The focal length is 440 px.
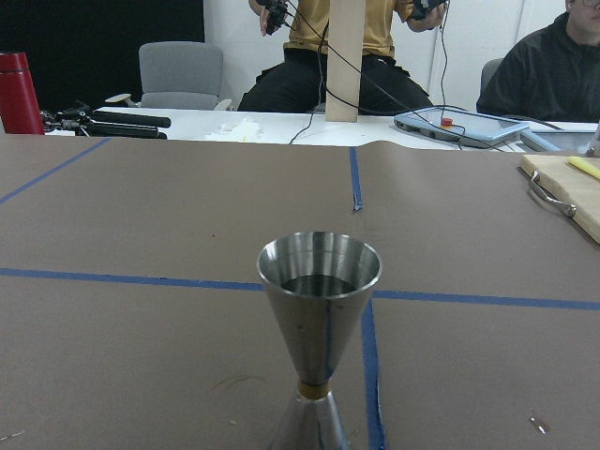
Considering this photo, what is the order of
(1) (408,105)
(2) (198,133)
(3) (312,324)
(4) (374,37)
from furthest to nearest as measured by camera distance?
1. (4) (374,37)
2. (1) (408,105)
3. (2) (198,133)
4. (3) (312,324)

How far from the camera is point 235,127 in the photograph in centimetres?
113.1

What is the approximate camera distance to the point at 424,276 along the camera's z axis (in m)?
0.370

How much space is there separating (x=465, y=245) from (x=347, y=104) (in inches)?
36.08

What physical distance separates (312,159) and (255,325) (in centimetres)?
37.3

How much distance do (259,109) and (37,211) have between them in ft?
3.389

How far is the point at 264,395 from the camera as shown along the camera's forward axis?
0.255 meters

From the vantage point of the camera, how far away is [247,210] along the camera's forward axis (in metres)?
0.481

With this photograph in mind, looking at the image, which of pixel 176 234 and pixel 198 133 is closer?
pixel 176 234

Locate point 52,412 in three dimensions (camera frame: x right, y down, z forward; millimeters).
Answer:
(-138, 103, 242)

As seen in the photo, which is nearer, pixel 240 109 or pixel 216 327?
pixel 216 327

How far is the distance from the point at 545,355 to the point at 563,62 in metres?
1.570

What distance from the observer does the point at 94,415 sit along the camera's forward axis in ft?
0.791

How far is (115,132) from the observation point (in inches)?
37.38

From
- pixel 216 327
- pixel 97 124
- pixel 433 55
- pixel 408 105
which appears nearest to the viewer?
pixel 216 327

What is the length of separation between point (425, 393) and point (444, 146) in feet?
2.985

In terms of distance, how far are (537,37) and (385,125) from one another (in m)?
0.746

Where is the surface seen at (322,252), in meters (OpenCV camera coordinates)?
(0.009, 0.010, 0.178)

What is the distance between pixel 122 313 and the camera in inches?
12.59

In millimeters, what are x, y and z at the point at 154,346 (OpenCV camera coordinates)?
(-97, 79, 290)

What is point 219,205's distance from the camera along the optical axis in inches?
19.38

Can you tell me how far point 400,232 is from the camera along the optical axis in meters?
0.438

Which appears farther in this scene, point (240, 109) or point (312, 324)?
point (240, 109)
